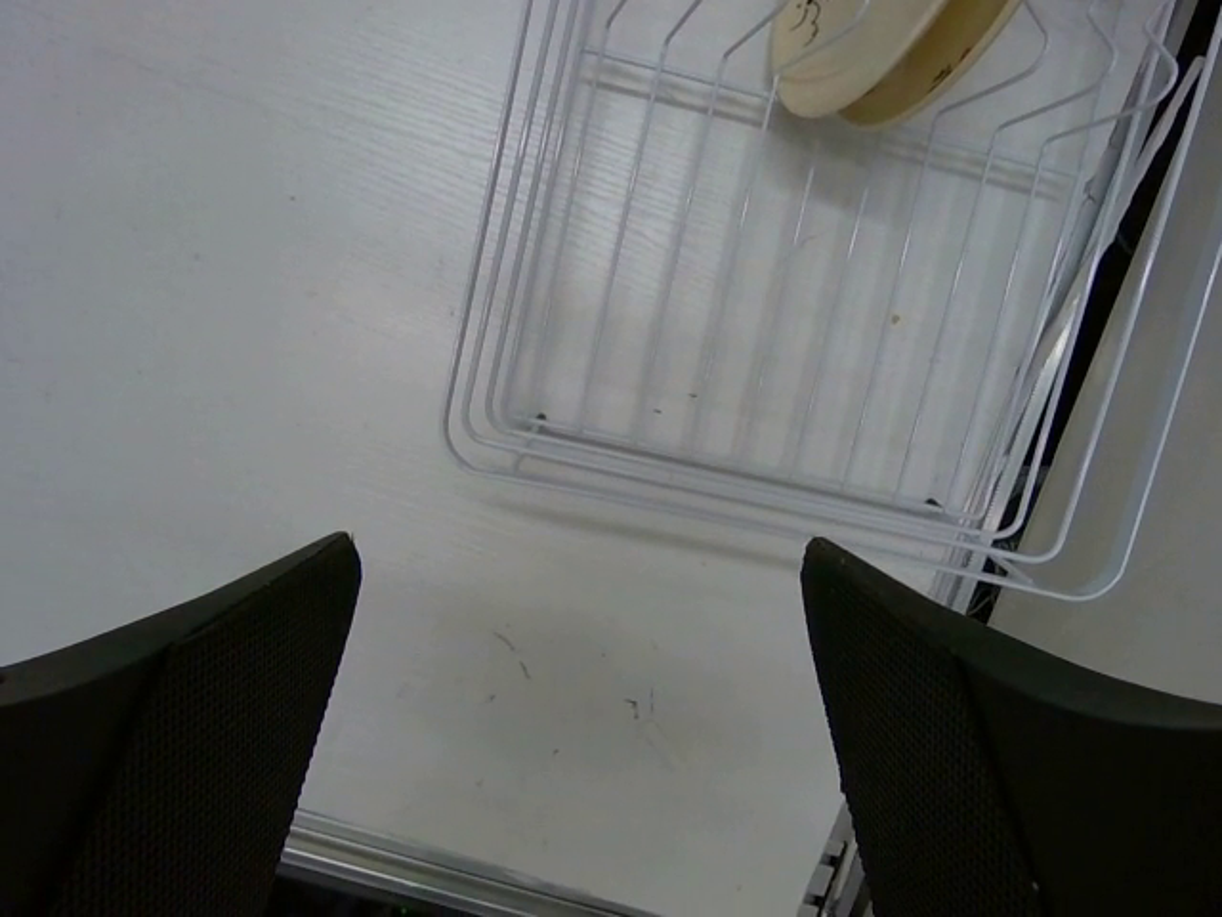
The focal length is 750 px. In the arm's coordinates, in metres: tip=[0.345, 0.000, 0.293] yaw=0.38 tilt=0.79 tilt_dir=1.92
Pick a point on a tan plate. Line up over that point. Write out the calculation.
Tan plate: pixel (965, 29)
Spot straight below the gripper: (586, 450)
Offset right in the image ≈ 0.155 m
Offset up in the image ≈ 0.183 m
Image right, in the arm's axes = (cos(yaw), sin(yaw)) = (cos(0.38), sin(0.38)) = (0.929, 0.371)
Image up, in the arm's axes = (-sin(yaw), cos(yaw)) = (-0.371, 0.929)
Move = offset right × image right + offset up × image up = 0.155 × (0.929, 0.371) + 0.183 × (-0.371, 0.929) = (0.076, 0.228) m
Goal = tip + move = (0.345, 0.000) + (0.076, 0.228) = (0.421, 0.228) m
Length of the move = √(0.076² + 0.228²) = 0.240 m
Lined up before the move (within 0.02 m)? 0.240 ≥ 0.02, so no
